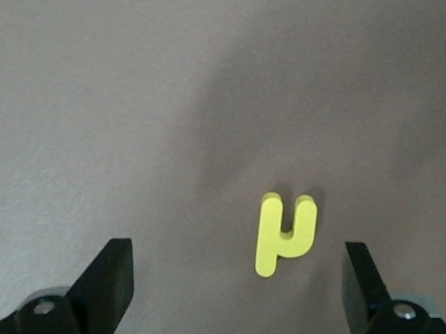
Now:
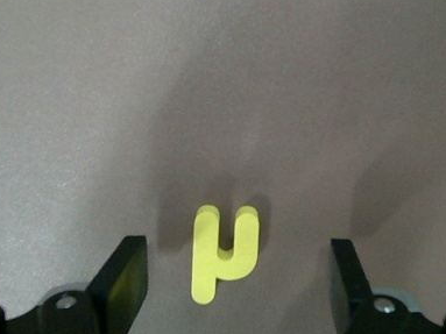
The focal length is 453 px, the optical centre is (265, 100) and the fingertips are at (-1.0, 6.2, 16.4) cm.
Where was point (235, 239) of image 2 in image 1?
[295, 222]
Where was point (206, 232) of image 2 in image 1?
[271, 215]
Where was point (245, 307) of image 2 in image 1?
[299, 282]
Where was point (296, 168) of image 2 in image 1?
[347, 164]
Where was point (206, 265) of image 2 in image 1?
[269, 244]
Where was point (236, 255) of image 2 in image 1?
[295, 236]
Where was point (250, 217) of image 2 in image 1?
[310, 204]
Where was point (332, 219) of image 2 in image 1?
[376, 211]
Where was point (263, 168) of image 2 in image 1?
[316, 162]
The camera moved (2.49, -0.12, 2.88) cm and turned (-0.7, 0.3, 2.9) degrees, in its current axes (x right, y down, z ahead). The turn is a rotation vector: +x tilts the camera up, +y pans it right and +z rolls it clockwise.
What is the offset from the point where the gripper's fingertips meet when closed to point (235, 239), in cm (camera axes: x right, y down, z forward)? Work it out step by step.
Same point in image 1: (295, 222)
Lens distortion: small
With the camera's turn undone = (295, 222) rotated by (0.7, -0.3, -2.9) degrees = (298, 214)
Shift in x = 298 - 235 = 63 px
Pixels from centre = 298 - 265 = 33 px
Depth = (focal length · move right - pixels from centre · move ahead) / shift = (453 · 2.49 - 33 · 2.88) / 63 = (1127.97 - 95.04) / 63 = 1032.93 / 63 = 16.4 cm
Right of the camera = (x - centre x) · depth / focal length = (235 - 265) · 16.4 / 453 = -1.1 cm
Down from the camera = (y - centre y) · depth / focal length = (239 - 100) · 16.4 / 453 = 5.0 cm
Offset = (right, down, depth) - fingertips = (-1.1, 5.0, 16.4) - (-1.0, 6.2, 16.4) = (-0.1, -1.2, 0.0) cm
If I closed now, would that point be between the fingertips? maybe
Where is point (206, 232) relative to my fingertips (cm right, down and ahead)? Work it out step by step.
Same point in image 1: (271, 215)
Lens distortion: small
With the camera's turn undone = (271, 215) rotated by (0.7, -0.3, -2.9) degrees = (274, 209)
Shift in x = 274 - 206 = 68 px
Pixels from centre = 274 - 265 = 9 px
Depth = (focal length · move right - pixels from centre · move ahead) / shift = (453 · 2.49 - 9 · 2.88) / 68 = (1127.97 - 25.92) / 68 = 1102.05 / 68 = 16.2 cm
Right of the camera = (x - centre x) · depth / focal length = (206 - 265) · 16.2 / 453 = -2.1 cm
Down from the camera = (y - centre y) · depth / focal length = (232 - 100) · 16.2 / 453 = 4.7 cm
Offset = (right, down, depth) - fingertips = (-2.1, 4.7, 16.2) - (-1.0, 6.2, 16.4) = (-1.1, -1.5, -0.2) cm
If I closed now, would that point be between the fingertips? maybe
